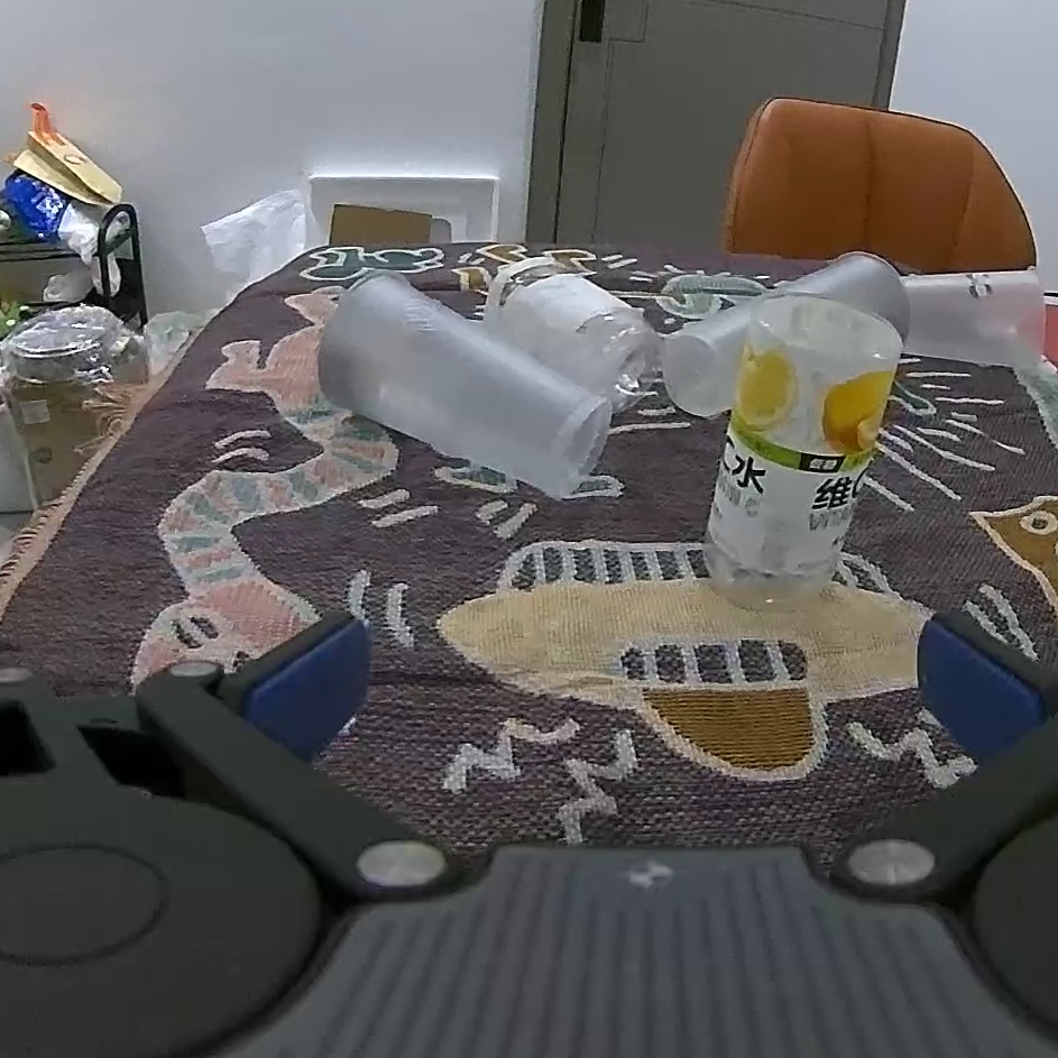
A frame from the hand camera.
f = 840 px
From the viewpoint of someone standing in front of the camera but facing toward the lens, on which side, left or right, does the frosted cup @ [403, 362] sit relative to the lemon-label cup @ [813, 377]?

Right.

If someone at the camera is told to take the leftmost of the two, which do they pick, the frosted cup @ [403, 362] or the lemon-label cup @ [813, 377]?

The frosted cup.

